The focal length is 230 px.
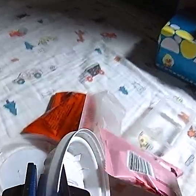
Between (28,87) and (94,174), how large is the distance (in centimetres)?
21.4

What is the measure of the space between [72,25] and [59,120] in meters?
0.311

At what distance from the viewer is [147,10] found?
0.669 meters

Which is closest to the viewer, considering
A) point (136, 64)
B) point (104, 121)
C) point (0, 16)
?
point (104, 121)

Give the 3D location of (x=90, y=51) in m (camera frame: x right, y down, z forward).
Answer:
(-0.012, -0.090, 0.438)

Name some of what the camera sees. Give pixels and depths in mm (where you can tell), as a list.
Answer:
- clear plastic cup (79, 175)
- clear round lid (10, 169)
- orange wrapper (57, 113): 283 mm
- pink wrapper (138, 169): 181 mm

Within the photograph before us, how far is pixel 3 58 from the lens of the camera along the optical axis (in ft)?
1.270

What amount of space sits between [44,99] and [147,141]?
0.525ft

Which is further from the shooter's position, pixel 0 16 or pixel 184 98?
pixel 0 16

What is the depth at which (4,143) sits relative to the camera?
0.261m

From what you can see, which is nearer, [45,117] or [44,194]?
[44,194]

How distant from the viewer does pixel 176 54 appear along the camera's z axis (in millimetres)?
392

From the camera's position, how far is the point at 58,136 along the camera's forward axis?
0.262 m

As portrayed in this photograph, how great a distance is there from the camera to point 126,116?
32.8 cm

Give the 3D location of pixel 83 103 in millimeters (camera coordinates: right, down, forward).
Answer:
(-19, 7, 289)

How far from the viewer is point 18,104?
312 mm

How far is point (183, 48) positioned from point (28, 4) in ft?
1.445

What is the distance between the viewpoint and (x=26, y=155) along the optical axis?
0.836ft
